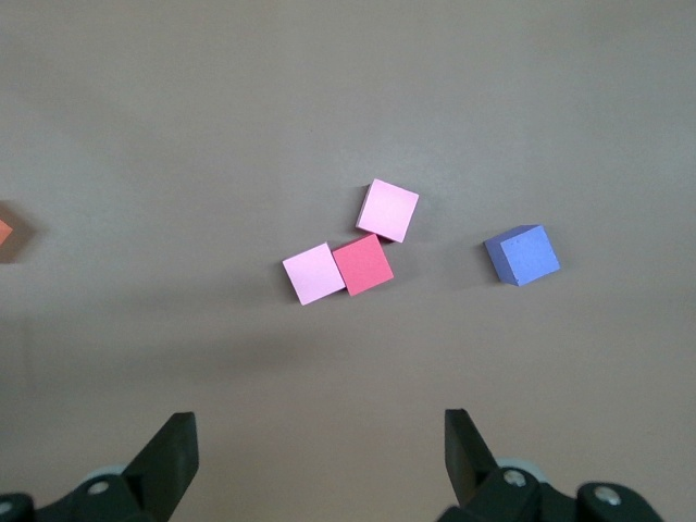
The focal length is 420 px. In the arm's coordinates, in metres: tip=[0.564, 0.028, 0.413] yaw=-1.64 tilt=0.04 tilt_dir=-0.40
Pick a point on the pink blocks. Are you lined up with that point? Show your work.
Pink blocks: at (386, 211)
Spot straight below the gripper: (334, 289)
Error right in the image ≈ 0.065 m
Error up in the image ≈ 0.095 m
Image right, in the arm's axes = (cos(yaw), sin(yaw)) = (cos(-1.64), sin(-1.64)) = (-0.069, -0.998)
Image up, in the arm's axes = (-sin(yaw), cos(yaw)) = (0.998, -0.069)
Move = error right * image right + error up * image up = 0.065 * (-0.069, -0.998) + 0.095 * (0.998, -0.069) = (0.090, -0.071) m
New position = tip + move = (0.564, 0.028) + (0.090, -0.071) = (0.654, -0.043) m
Distance to move = sqrt(0.090^2 + (-0.071)^2) = 0.115 m
Lined up (within 0.02 m)? 0.115 >= 0.02, so no
